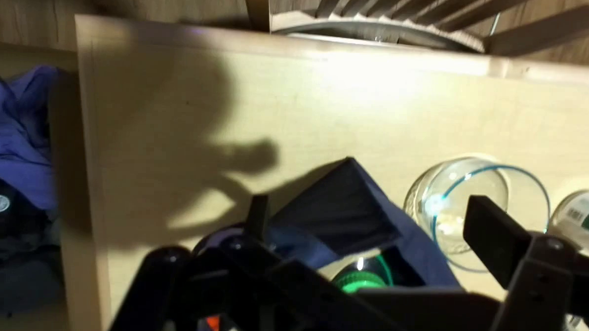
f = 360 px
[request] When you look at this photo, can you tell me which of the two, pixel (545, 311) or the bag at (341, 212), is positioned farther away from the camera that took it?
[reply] As for pixel (545, 311) and the bag at (341, 212), the farther away is the bag at (341, 212).
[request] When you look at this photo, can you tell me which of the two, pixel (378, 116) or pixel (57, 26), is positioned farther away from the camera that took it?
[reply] As for pixel (378, 116) and pixel (57, 26), the farther away is pixel (57, 26).
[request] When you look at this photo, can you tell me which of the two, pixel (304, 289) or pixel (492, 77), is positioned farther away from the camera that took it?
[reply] As for pixel (304, 289) and pixel (492, 77), the farther away is pixel (492, 77).
